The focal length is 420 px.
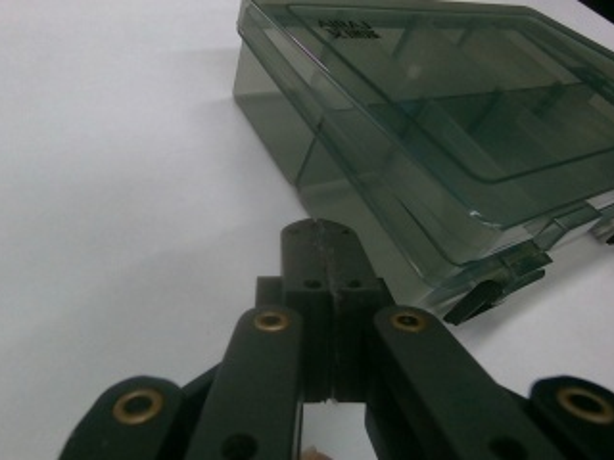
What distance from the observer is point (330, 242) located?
9.3 cm

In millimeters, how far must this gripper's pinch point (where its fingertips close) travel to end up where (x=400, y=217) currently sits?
29

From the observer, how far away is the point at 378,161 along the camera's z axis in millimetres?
127

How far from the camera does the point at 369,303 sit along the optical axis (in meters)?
0.08

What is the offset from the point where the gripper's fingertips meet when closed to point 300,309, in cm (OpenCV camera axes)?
(-0.1, 0.7, -3.8)

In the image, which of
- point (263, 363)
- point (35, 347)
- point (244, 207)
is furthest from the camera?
point (244, 207)

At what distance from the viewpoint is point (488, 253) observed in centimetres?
11.8

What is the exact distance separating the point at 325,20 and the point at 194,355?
15.1 cm

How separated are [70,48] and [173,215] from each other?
10.2 cm

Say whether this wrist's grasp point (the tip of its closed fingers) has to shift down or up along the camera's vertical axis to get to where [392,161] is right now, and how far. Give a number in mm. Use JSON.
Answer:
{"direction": "up", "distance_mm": 27}

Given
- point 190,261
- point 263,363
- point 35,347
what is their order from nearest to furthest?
point 263,363
point 35,347
point 190,261

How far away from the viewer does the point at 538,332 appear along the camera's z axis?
6.49 inches

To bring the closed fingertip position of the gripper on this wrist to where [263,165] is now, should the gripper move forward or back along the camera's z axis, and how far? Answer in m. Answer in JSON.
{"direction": "forward", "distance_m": 0.057}

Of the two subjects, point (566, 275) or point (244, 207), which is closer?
point (244, 207)

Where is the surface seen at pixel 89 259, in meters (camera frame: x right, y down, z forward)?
(-0.067, 0.009, 0.122)

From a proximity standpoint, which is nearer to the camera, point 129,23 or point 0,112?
point 0,112

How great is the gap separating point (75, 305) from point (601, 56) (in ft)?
0.94

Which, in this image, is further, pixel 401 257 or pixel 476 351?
pixel 476 351

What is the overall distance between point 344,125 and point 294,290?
7.4 centimetres

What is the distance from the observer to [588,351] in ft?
0.55

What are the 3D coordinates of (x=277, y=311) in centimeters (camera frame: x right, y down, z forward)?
(-0.5, 1.4, 7.1)

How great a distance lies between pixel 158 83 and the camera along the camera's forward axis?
7.14 inches

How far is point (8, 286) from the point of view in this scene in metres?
0.11

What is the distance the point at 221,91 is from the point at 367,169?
9.7 centimetres

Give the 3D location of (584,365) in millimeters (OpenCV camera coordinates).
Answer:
(102, 50, 162)

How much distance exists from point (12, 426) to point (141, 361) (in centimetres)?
3.2

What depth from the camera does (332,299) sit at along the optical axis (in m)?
0.08
